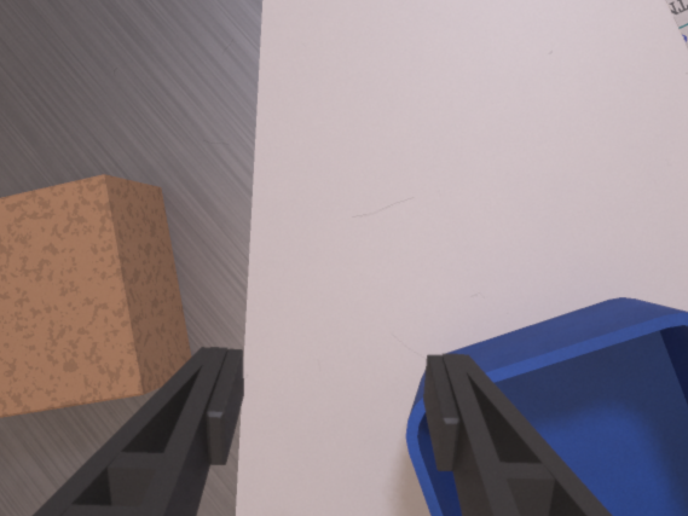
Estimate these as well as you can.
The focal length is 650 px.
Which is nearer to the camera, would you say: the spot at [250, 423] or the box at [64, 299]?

the box at [64, 299]

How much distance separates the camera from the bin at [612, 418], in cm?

22.2 cm

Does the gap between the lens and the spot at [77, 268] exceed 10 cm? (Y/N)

Y

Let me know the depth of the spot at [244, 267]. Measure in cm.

25.0 cm

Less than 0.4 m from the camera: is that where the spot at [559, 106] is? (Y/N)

Y

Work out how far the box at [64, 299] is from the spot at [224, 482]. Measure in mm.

94 mm

